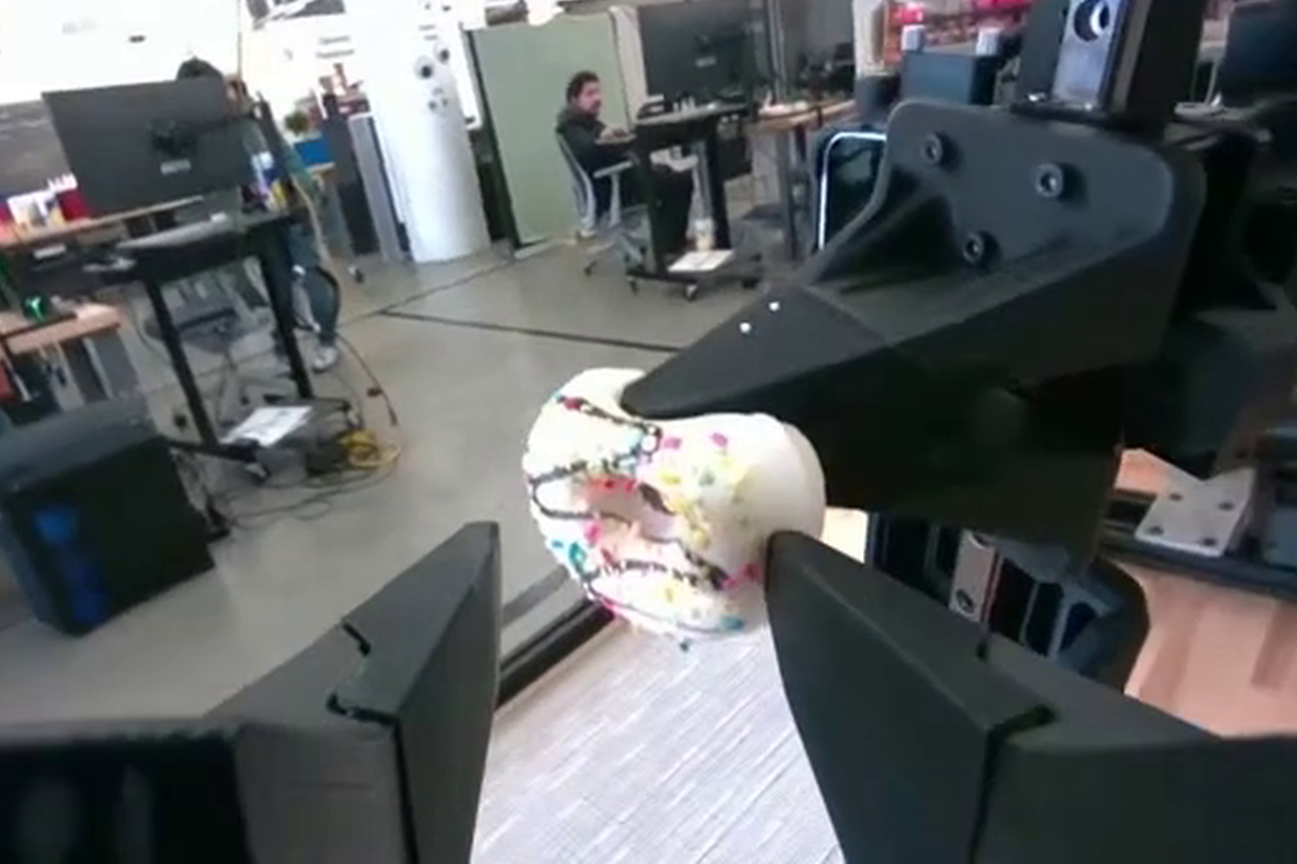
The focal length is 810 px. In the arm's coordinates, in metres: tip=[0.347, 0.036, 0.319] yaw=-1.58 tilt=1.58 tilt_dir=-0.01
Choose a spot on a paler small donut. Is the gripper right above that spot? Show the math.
Paler small donut: at (667, 497)
Spot straight below the gripper: (646, 568)
Offset right in the image: about 0.004 m
Offset up in the image: about 0.004 m
Image right, in the arm's axes = (cos(yaw), sin(yaw)) = (cos(-1.58), sin(-1.58)) = (-0.009, -1.000)
Image up, in the arm's axes = (-sin(yaw), cos(yaw)) = (1.000, -0.009)
Move = offset right * image right + offset up * image up = 0.004 * (-0.009, -1.000) + 0.004 * (1.000, -0.009) = (0.004, -0.004) m
Target = tip + move = (0.347, 0.036) + (0.004, -0.004) = (0.351, 0.032) m
Distance to move = sqrt(0.004^2 + (-0.004)^2) = 0.006 m
Lined up (within 0.02 m)? 0.006 < 0.02, so yes
